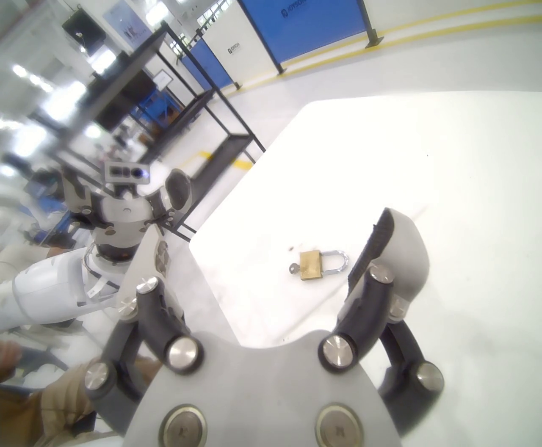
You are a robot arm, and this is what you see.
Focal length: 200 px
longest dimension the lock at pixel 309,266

close to 9.7 cm

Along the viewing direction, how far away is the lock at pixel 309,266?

The camera is 32.2 cm from the lock at pixel 309,266.

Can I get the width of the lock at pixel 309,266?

4.4 cm

